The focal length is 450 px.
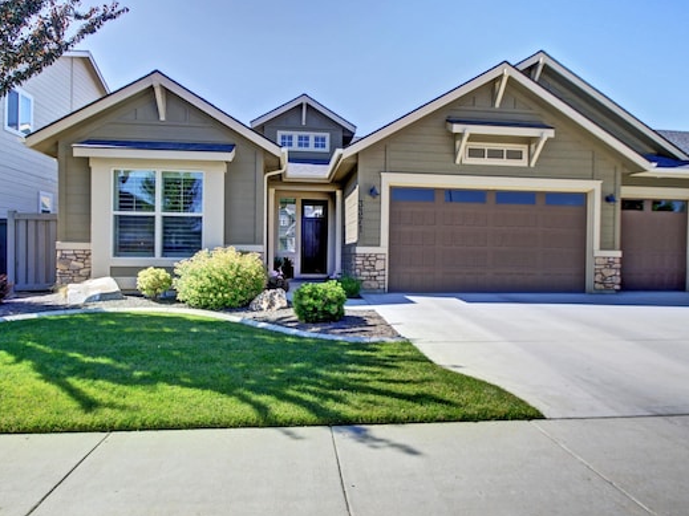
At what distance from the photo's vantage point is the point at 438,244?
11.6 m

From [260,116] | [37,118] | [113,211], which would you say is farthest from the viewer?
[260,116]

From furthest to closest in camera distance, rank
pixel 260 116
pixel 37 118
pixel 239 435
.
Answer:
pixel 260 116
pixel 37 118
pixel 239 435

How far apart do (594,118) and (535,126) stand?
4157 mm

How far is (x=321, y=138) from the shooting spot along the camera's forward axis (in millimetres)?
17707

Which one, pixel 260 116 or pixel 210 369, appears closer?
pixel 210 369

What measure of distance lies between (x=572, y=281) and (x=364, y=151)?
6.51m

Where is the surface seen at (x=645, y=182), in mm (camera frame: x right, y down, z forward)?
(8409, -2115, 12679)

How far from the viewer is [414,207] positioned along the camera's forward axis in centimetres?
1149

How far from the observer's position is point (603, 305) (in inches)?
392

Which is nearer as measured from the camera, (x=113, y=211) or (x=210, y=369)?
(x=210, y=369)

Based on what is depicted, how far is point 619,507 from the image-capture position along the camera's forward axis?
2579 mm

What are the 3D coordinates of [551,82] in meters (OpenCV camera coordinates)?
(6.51, -5.51, 14.20)

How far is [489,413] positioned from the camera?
12.6 feet

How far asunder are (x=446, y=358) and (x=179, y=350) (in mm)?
3234

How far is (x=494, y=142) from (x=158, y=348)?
9.54 m

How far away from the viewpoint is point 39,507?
8.20ft

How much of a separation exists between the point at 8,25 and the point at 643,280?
49.0 ft

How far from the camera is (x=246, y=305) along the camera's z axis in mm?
8946

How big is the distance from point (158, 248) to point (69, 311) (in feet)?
8.90

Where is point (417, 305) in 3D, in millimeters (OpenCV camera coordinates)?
(1519, 994, 9423)

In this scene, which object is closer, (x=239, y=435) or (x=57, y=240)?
(x=239, y=435)

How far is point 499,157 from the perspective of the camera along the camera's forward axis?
1167 cm
